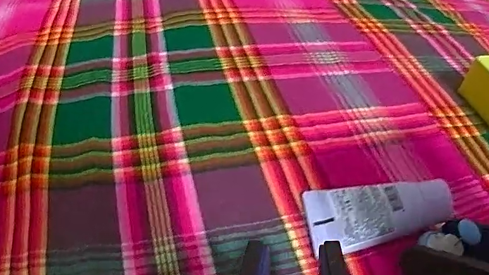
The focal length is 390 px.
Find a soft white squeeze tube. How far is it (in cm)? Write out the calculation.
Position in the image: (362, 217)
Edge pixels: (307, 224), (452, 209)
Size in pixels = √((452 − 307)² + (224 − 209)²) = 146 px
Physical size ≈ 7.1 cm
Depth = focal length × physical size ÷ size in pixels = 390 × 7.1 ÷ 146 = 19.0 cm
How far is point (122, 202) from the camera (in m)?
0.173
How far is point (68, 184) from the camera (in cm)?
17.3
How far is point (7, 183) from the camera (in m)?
0.164
